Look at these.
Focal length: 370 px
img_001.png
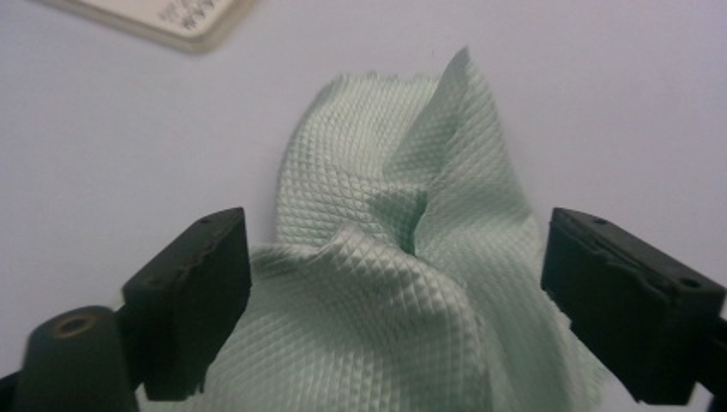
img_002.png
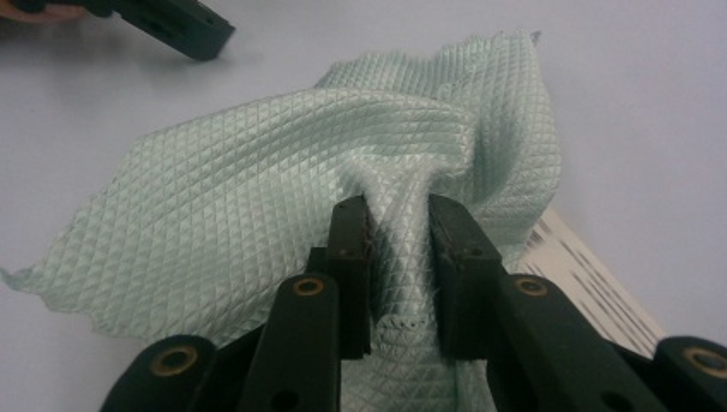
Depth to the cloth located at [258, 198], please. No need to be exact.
10 centimeters
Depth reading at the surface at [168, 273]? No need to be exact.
9 centimeters
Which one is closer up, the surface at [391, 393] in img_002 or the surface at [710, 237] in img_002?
The surface at [391, 393] in img_002
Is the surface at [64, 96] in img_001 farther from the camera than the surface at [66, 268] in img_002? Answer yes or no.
Yes
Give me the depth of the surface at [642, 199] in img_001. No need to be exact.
16 centimeters
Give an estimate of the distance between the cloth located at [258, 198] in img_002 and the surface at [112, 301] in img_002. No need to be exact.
4 centimeters
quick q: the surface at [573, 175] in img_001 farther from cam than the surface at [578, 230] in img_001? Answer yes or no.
Yes
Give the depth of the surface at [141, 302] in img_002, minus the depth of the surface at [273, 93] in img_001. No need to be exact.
-9 centimeters
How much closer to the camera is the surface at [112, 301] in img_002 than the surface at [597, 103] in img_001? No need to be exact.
9 centimeters
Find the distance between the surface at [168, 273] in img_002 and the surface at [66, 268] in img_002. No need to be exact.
2 centimeters
